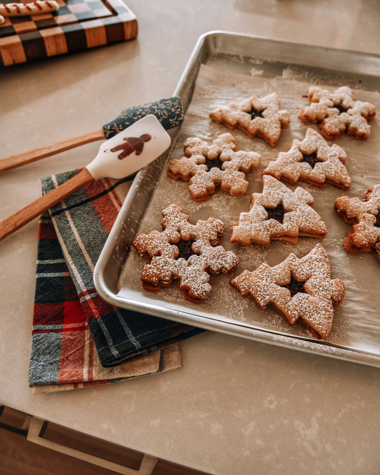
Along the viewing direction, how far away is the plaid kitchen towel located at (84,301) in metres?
Approximately 0.38 meters.
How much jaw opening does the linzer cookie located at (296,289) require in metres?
Probably around 0.07 meters.
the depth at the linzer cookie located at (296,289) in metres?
Approximately 0.40 meters.
